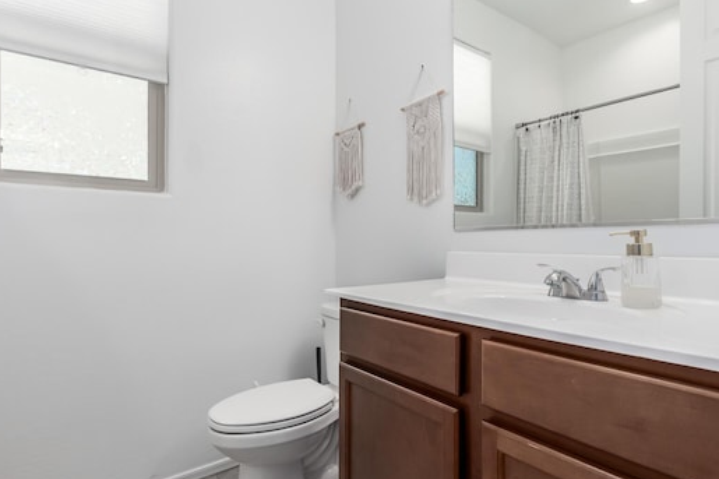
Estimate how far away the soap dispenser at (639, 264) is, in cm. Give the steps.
Opposite edges: (631, 229), (644, 309)
Physical size ≈ 17.9 cm
Size in the image = √((644 - 631)² + (309 - 229)²) = 81 px
Focal length ≈ 400 px
Depth = focal length · physical size / size in the image = 400 · 17.9 / 81 = 88.4 cm
